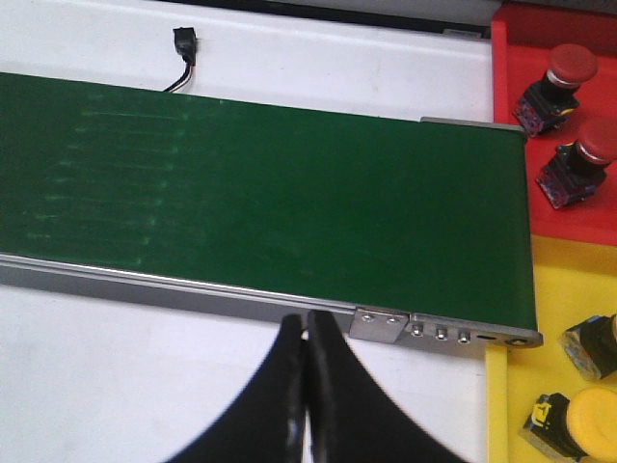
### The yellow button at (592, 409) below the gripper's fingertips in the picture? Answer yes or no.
Yes

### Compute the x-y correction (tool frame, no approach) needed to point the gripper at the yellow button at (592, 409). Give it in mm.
151 right; 116 down

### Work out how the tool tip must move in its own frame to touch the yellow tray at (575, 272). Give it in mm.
205 right; 98 down; 239 forward

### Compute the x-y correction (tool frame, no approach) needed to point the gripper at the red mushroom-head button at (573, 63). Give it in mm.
202 right; 55 up

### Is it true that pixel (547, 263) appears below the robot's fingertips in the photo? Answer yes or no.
No

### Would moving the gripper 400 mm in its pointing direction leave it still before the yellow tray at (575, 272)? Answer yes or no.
No

